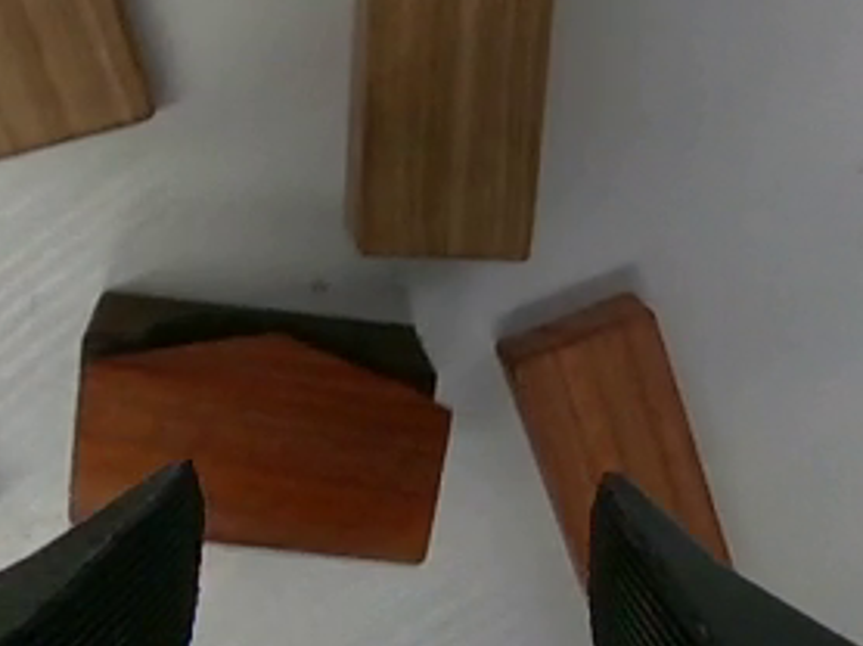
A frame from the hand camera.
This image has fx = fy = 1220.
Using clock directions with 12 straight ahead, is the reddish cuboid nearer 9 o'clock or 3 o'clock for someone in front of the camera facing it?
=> 9 o'clock
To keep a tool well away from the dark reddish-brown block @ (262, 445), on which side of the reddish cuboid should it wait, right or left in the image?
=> right
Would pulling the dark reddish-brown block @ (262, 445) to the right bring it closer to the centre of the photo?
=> yes
